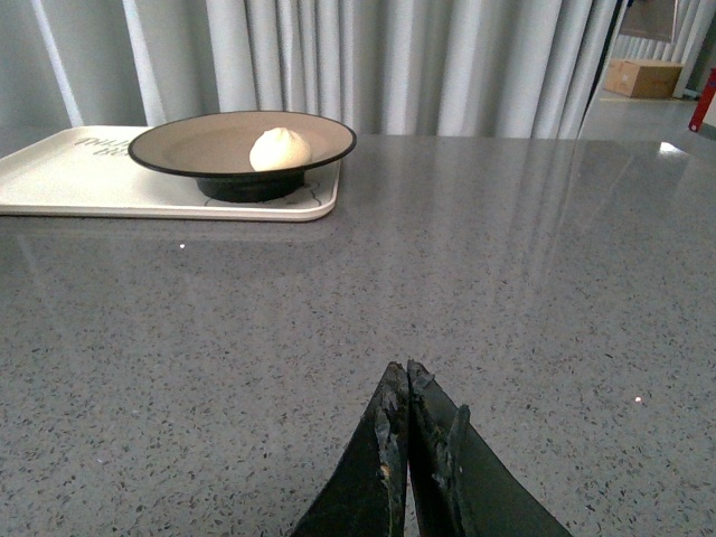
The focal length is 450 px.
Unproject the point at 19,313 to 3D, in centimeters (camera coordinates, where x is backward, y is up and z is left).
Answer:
(-28.8, -2.6, 22.2)

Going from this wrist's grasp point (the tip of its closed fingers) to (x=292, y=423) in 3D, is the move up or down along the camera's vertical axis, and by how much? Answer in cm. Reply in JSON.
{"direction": "down", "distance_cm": 5.1}

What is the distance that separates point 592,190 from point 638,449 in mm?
369

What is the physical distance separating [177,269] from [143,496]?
18.8 centimetres

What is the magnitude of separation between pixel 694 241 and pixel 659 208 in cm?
7.6

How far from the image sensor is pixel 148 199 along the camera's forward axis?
0.45m

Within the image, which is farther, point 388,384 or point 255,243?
point 255,243

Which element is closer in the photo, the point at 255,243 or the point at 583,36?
the point at 255,243

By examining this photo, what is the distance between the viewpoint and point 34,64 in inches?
26.31

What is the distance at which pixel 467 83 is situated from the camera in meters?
0.65

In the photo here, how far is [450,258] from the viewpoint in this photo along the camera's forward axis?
0.36 meters

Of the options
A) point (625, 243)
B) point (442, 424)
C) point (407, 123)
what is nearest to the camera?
point (442, 424)

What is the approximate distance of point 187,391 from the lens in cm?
23.5

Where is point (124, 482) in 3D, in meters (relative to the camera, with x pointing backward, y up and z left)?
(-0.189, -0.090, 0.100)

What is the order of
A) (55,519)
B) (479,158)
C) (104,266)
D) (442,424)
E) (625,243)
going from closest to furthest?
(442,424)
(55,519)
(104,266)
(625,243)
(479,158)

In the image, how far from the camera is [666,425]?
222 mm

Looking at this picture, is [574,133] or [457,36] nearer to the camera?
[457,36]

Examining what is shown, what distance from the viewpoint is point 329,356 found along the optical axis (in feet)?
0.85

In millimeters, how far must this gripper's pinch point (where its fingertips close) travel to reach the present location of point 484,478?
38

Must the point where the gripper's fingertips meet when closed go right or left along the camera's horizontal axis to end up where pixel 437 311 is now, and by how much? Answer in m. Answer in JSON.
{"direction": "right", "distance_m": 0.046}

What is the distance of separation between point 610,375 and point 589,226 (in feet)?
0.70

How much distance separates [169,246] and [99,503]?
22.7cm

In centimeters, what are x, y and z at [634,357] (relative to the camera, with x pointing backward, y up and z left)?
(-26.5, -5.0, -16.5)

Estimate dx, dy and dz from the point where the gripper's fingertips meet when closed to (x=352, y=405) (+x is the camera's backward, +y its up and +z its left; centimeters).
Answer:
(-12.9, -4.5, 1.1)

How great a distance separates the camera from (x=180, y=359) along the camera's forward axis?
0.26m

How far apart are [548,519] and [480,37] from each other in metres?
0.67

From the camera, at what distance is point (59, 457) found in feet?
0.65
